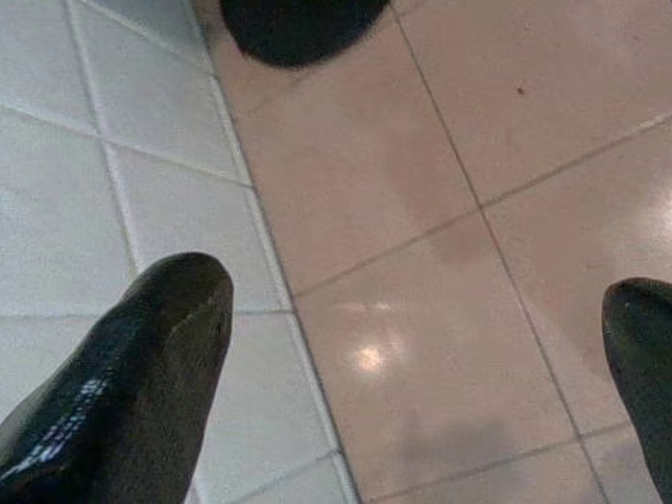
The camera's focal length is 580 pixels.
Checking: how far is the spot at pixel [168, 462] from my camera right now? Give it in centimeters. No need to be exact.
8
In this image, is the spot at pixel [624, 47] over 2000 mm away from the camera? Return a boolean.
False
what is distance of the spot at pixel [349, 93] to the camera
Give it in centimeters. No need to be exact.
81
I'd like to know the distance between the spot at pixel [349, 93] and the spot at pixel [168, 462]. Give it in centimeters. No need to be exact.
77
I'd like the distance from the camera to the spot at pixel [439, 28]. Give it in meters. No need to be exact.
0.75
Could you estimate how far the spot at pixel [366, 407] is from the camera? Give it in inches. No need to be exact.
30
